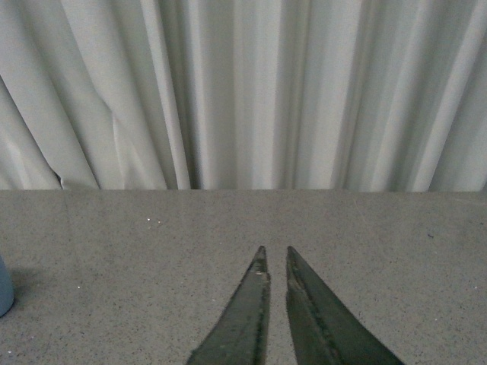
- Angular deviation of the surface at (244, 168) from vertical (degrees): 2
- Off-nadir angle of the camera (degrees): 60
